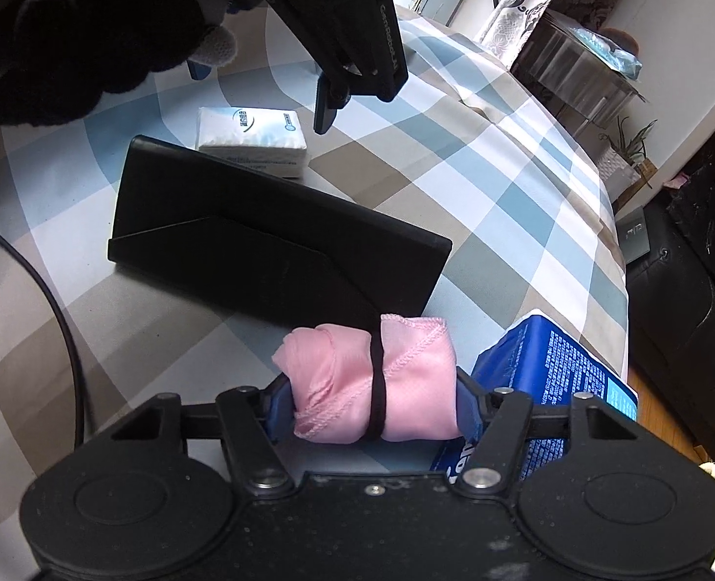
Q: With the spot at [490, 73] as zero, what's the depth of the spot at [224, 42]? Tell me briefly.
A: Estimated -387 mm.
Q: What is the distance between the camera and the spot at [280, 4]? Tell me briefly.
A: Roughly 109 mm from the viewpoint.
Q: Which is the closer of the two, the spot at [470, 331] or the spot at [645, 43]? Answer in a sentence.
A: That would be the spot at [470, 331].
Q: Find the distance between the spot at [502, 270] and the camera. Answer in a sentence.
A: Its depth is about 264 mm.
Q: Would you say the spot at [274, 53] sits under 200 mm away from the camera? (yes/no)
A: No
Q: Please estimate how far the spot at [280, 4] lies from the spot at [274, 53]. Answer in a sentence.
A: That's roughly 227 mm.
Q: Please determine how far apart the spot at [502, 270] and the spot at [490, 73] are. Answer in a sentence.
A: My estimate is 425 mm.
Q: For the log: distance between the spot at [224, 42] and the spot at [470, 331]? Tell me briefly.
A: 204 mm
